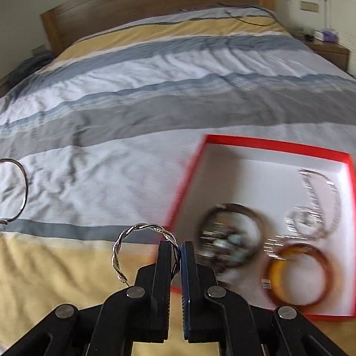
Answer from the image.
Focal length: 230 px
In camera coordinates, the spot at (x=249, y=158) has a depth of 30.8cm.
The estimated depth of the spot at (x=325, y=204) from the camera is 23.9cm.
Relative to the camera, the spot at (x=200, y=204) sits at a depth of 27.4cm.
